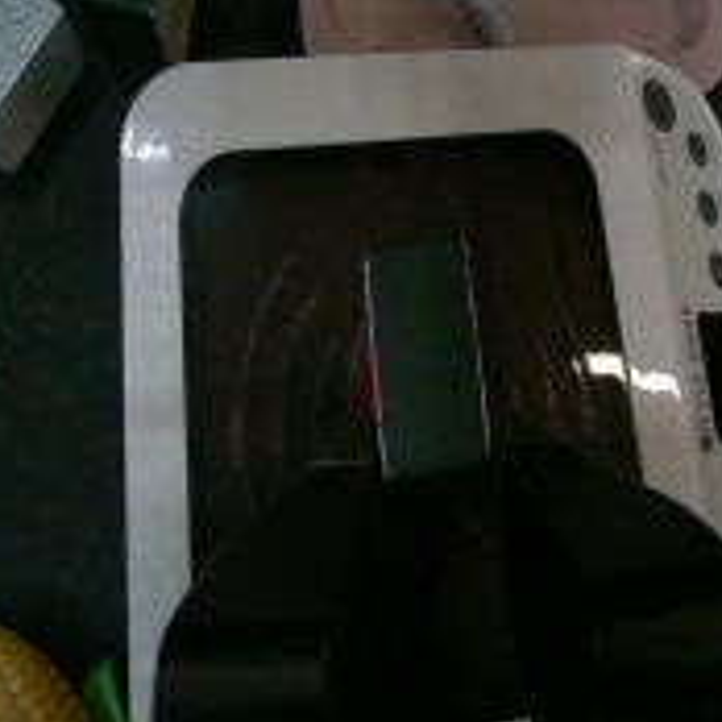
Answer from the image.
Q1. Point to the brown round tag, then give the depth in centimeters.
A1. The camera can't see the brown round tag from here.

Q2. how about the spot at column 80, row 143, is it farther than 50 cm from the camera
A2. nope

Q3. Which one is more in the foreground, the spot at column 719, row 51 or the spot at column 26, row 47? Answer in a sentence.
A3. Between the spot at column 719, row 51 and the spot at column 26, row 47, the one that comes first in depth is the spot at column 26, row 47.

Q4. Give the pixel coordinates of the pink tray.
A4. column 549, row 10

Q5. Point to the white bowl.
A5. No white bowl in view, so I can't say.

